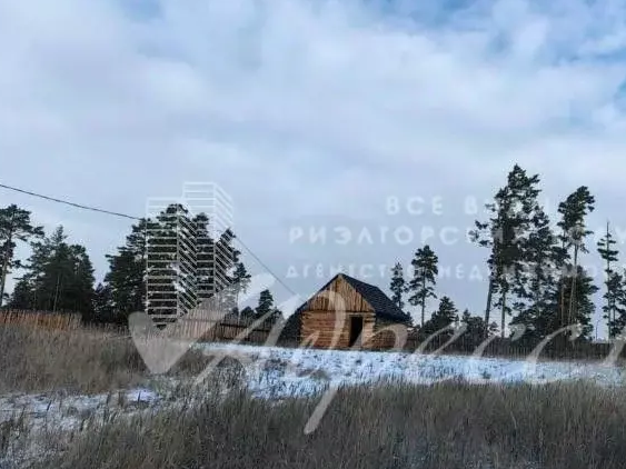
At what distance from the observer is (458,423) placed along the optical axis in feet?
14.1

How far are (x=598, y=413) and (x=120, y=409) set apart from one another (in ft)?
17.9

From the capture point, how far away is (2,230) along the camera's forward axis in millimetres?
47943

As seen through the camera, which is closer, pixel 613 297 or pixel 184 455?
pixel 184 455

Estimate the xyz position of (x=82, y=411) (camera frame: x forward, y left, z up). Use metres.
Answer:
(5.72, 2.58, -2.13)

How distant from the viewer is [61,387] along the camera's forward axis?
23.8 feet

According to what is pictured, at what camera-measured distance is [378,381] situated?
7.65 m

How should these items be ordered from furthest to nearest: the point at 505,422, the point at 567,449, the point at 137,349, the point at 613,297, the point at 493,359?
the point at 613,297, the point at 493,359, the point at 137,349, the point at 505,422, the point at 567,449

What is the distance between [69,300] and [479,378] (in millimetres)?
39657

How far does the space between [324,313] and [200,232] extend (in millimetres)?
7977

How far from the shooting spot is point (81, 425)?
4.57m

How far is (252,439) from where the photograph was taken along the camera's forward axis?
13.3ft

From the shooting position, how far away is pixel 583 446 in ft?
11.0

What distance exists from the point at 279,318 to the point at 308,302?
1842cm

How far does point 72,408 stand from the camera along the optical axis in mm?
5902

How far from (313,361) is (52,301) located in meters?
36.3

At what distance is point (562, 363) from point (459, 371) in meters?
5.54

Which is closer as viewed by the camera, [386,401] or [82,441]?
[82,441]

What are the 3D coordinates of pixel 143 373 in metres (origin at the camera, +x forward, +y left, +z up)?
(8.76, 2.93, -2.62)

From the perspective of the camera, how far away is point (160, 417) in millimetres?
4537

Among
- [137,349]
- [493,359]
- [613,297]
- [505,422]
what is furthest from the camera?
[613,297]

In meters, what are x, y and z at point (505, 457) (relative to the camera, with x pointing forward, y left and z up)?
(3.53, -1.70, -1.98)

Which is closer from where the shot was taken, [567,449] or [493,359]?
[567,449]
